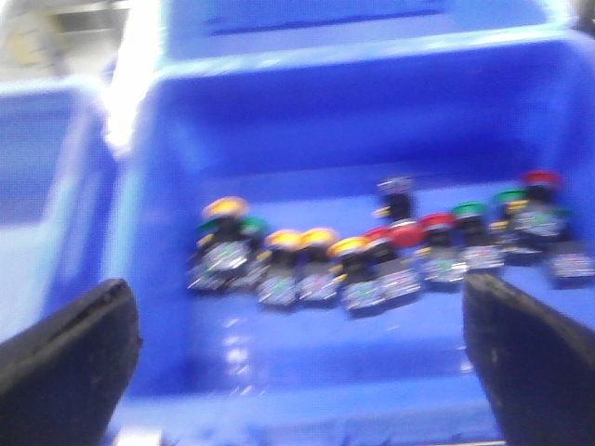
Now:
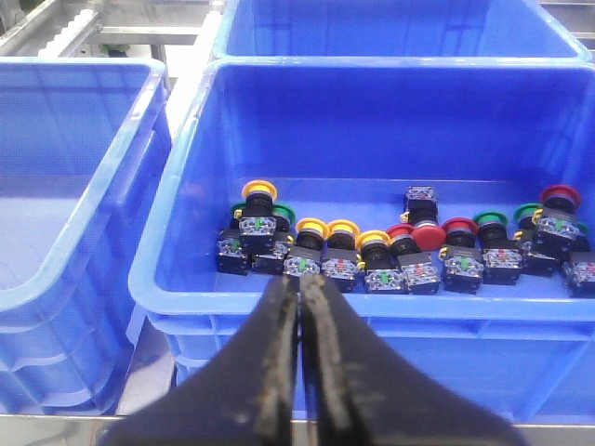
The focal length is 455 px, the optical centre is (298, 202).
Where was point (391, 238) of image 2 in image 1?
[368, 242]
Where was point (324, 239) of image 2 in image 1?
[299, 253]
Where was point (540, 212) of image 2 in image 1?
[520, 203]
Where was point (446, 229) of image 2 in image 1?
[424, 227]
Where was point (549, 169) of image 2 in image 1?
[528, 140]
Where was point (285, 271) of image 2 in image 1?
[263, 295]
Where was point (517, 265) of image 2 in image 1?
[497, 262]
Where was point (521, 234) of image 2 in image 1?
[500, 225]
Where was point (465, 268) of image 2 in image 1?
[445, 271]
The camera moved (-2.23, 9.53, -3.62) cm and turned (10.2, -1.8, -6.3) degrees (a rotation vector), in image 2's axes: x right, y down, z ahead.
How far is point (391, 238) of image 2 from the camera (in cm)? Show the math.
In image 1: (368, 242)
Lens distortion: small
Corrected for the turn = (368, 242) rotated by (-10.2, 1.8, 6.3) degrees = (376, 335)
Parallax in y = 335 - 238 = 97 px
Pixels from centre = 335 - 202 = 133 px
Depth = (focal length * move down - pixels from centre * move ahead) / parallax = (455 * 9.53 - 133 * (-3.62)) / 97 = (4336.15 - (-481.46)) / 97 = 4817.61 / 97 = 49.7 cm
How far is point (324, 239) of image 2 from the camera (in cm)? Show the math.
In image 1: (299, 253)
Lens distortion: small
Corrected for the turn = (299, 253) rotated by (-10.2, 1.8, 6.3) degrees = (303, 338)
Parallax in y = 338 - 239 = 99 px
Pixels from centre = 338 - 202 = 136 px
Depth = (focal length * move down - pixels from centre * move ahead) / parallax = (455 * 9.53 - 136 * (-3.62)) / 99 = (4336.15 - (-492.32)) / 99 = 4828.47 / 99 = 48.8 cm
